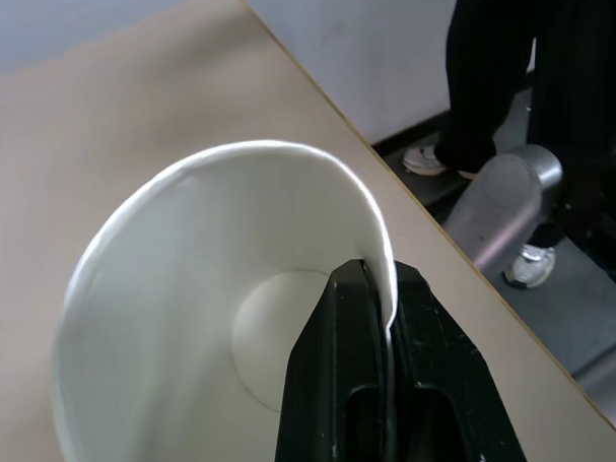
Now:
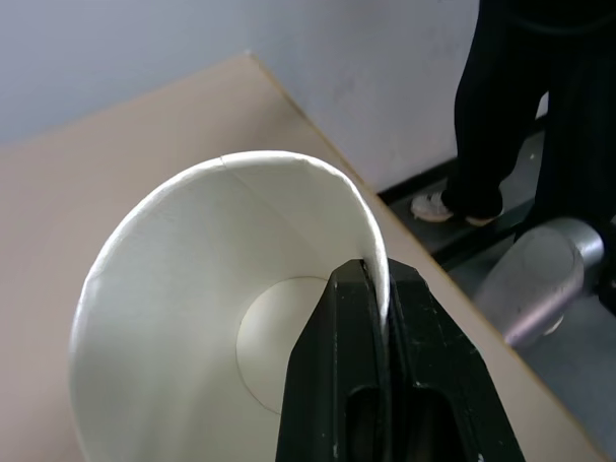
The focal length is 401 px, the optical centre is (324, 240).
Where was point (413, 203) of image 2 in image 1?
[405, 156]
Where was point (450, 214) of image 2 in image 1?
[443, 168]
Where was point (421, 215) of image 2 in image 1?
[414, 169]
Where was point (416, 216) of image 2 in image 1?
[409, 170]
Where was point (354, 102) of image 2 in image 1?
[345, 47]
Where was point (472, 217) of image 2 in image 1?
[465, 171]
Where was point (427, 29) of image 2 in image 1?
out of view
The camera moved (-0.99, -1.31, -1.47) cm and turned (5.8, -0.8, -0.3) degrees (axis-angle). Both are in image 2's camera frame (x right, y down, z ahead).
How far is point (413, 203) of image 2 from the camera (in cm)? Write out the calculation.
Same point in image 1: (405, 156)
Lens distortion: small
Without the rotation = (405, 156) rotated by (-5.8, 0.8, 0.3) degrees = (410, 198)
Disparity in y = 198 - 203 = -5 px, too small to triangulate
Depth ~ 116.6 cm
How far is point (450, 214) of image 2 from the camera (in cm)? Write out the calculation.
Same point in image 1: (443, 168)
Lens distortion: small
Without the rotation = (443, 168) rotated by (-5.8, 0.8, 0.3) degrees = (448, 210)
Disparity in y = 210 - 214 = -4 px, too small to triangulate
Depth ~ 113.5 cm
